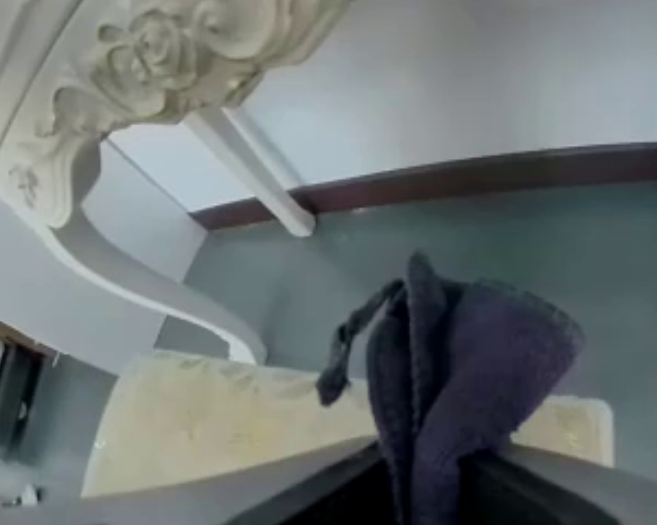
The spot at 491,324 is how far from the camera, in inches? Roughly 3in
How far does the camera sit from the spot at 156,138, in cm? Roughly 91cm
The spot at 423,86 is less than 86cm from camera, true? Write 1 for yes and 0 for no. 1
